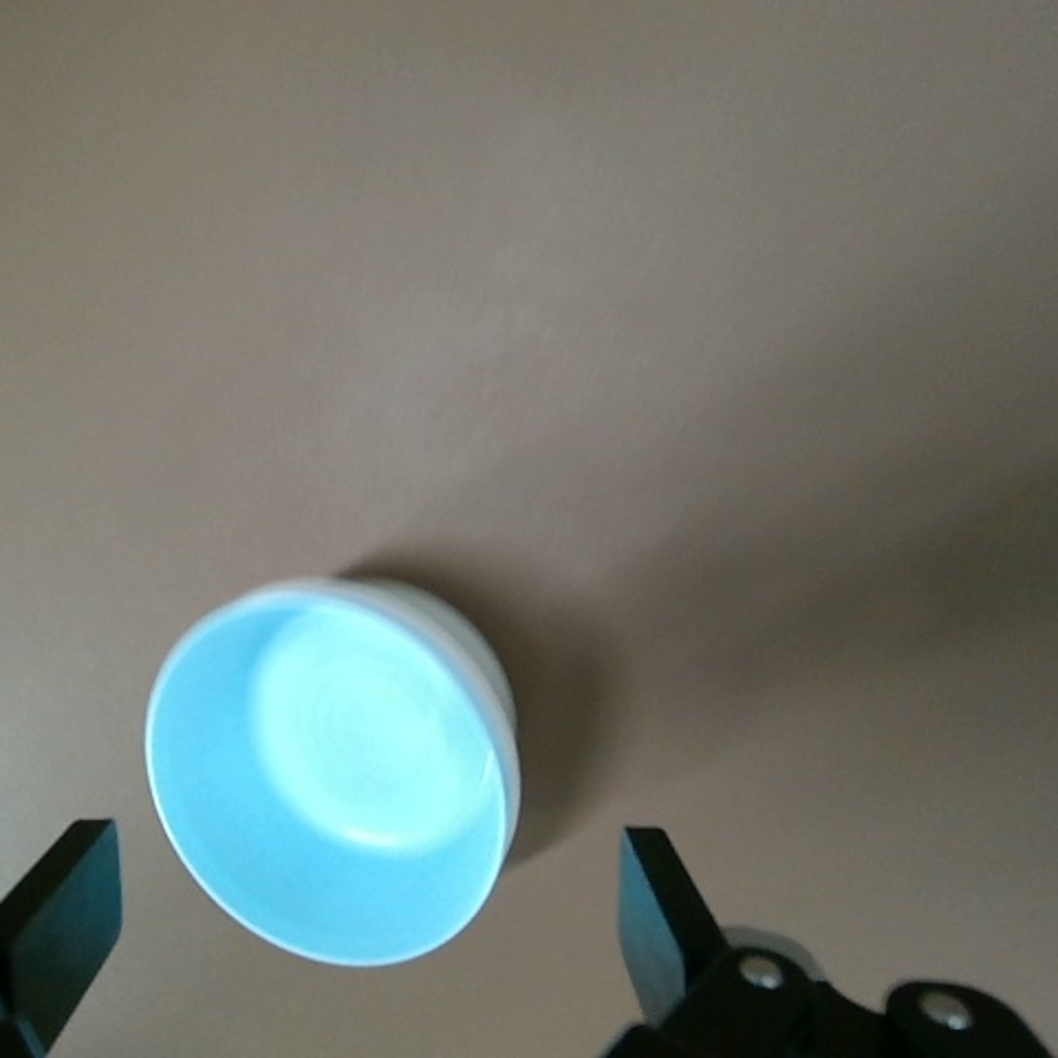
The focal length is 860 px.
From the image, the width of the light blue bowl is estimated at 118 mm.
